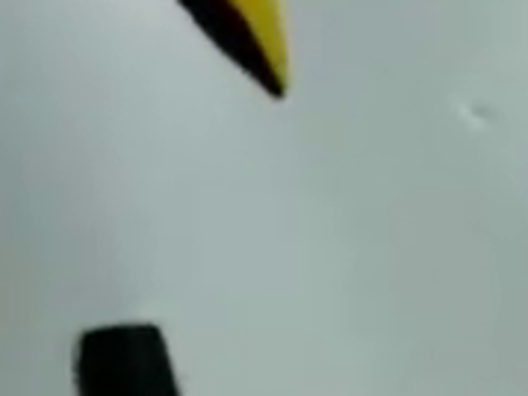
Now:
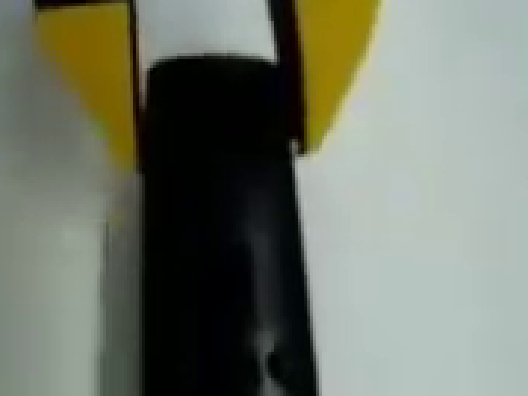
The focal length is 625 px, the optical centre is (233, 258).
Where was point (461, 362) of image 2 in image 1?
out of view
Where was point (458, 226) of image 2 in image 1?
[281, 361]
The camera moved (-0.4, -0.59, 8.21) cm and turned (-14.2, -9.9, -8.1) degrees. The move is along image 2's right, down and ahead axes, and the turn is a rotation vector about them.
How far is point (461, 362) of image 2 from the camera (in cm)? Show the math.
Match in image 1: out of view, so can't triangulate
Estimated depth ≈ 16.7 cm
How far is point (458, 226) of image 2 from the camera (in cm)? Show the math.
Match in image 1: (281, 361)
Lens distortion: too large to triangulate
Estimated depth ≈ 18.5 cm
